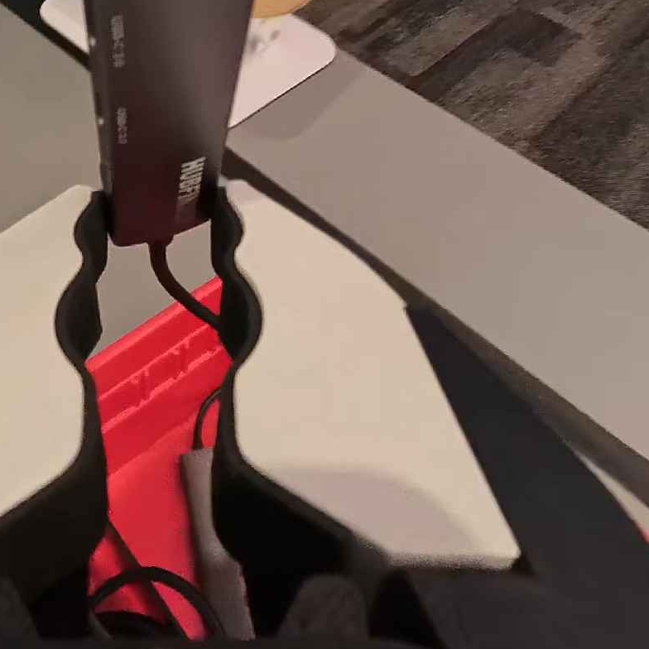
Kindly provide the distance between the surface at (350, 533) and the surface at (241, 50). Use cm. -> 6.1
What's the z-distance of the surface at (350, 533) from the camera (cm)? -> 7.2
How far off is the surface at (594, 574) from whoever took this picture (cm)? -> 7.4
The surface at (146, 423) or the surface at (641, 307): which one is farther away from the camera? -> surface at (641, 307)
how far away is the surface at (500, 566) from the camera in this shot
Use cm. -> 7.3
So how much further back is the surface at (576, 316) than the surface at (241, 50), then (cm)? -> 37.2
Length of the straight line joining the surface at (500, 566) and the surface at (146, 423) (cm)? -> 28.0
